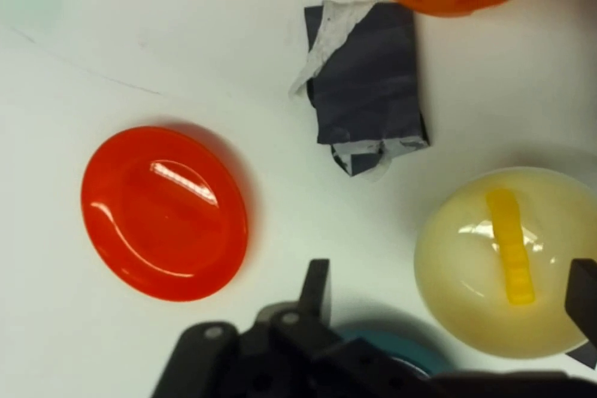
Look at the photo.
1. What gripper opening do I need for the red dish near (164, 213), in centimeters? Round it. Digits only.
10
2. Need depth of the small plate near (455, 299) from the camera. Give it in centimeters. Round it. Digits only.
19
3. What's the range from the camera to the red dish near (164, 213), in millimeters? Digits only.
239
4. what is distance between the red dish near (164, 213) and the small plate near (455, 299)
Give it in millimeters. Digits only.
160
